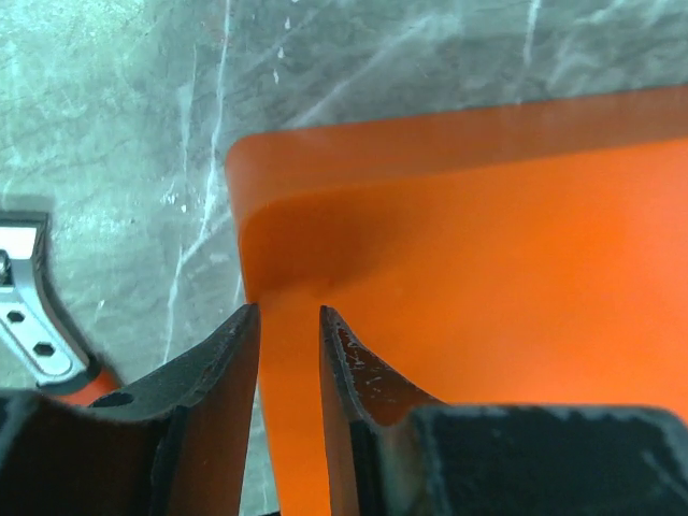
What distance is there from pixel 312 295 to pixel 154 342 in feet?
0.377

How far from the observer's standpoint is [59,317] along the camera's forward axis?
0.673ft

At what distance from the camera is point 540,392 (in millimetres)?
221

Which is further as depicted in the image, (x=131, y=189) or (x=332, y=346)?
(x=131, y=189)

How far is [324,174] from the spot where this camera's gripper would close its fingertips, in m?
0.046

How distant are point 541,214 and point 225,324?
115mm

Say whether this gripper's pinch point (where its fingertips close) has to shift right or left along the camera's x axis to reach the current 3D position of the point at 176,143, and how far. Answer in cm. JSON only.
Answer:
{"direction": "left", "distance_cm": 5.0}

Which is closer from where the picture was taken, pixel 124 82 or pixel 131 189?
pixel 124 82

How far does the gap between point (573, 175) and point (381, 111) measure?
81 mm

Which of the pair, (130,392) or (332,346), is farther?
(332,346)

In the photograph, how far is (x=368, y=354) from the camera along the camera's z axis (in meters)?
0.101

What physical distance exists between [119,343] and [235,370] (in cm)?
15.3

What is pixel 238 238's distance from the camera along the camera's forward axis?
14.1cm

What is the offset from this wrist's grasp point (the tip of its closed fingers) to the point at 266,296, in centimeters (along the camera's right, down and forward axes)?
(-0.8, -0.6, 0.5)

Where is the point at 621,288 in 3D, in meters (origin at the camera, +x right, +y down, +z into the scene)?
(0.113, 0.013, 0.199)

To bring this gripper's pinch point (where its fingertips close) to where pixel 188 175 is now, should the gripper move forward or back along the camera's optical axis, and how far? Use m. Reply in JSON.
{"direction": "forward", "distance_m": 0.043}

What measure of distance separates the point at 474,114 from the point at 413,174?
3.07 inches

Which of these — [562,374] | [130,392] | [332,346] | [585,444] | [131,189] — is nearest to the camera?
[585,444]

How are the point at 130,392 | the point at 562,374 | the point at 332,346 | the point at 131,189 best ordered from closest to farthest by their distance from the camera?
the point at 130,392, the point at 332,346, the point at 131,189, the point at 562,374

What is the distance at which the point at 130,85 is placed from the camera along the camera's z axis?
16.8cm

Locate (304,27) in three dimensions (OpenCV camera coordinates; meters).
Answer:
(-0.015, -0.088, 0.176)

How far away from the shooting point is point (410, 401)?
7.7cm

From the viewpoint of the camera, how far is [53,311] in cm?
19.6

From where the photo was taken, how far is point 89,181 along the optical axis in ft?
0.591

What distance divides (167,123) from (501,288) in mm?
144

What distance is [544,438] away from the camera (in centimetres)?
3.3

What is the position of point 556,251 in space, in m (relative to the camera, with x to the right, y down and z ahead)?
(0.078, -0.003, 0.177)
